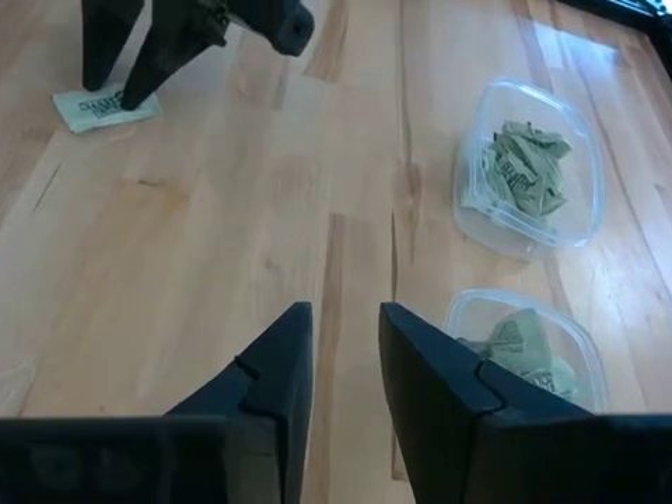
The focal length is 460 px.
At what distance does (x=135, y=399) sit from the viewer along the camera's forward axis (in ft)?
0.680

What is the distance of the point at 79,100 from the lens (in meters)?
0.277

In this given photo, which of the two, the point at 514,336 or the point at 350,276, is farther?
the point at 350,276

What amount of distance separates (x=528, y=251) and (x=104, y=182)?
0.943 ft

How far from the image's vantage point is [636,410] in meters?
0.295

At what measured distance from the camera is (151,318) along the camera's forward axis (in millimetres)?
229

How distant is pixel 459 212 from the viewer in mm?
334

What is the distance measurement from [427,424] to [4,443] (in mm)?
61

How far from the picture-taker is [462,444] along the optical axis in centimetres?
6.4

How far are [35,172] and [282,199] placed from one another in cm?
14.2

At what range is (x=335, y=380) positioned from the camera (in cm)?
24.3

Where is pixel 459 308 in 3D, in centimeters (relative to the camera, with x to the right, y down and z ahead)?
(6.1, 2.8, 22.9)

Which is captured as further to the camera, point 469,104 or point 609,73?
point 609,73

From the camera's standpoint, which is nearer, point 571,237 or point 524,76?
point 571,237

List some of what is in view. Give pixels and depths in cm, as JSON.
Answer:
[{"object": "smaller bin", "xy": [518, 350], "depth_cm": 22.8}]

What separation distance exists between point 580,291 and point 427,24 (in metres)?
0.293

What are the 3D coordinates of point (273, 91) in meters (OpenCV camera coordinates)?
(-0.047, -0.120, 0.339)

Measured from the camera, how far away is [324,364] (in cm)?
24.5
